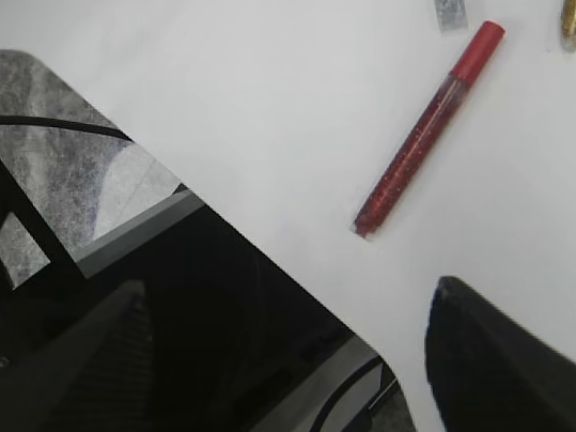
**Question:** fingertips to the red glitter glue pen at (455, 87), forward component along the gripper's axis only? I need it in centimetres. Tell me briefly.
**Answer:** About 16.7 cm along the axis.

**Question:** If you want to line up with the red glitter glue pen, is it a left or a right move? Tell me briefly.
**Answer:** Right.

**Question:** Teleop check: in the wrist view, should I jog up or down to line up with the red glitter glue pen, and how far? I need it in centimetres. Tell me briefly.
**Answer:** That's 0.6 cm up, gripper frame.

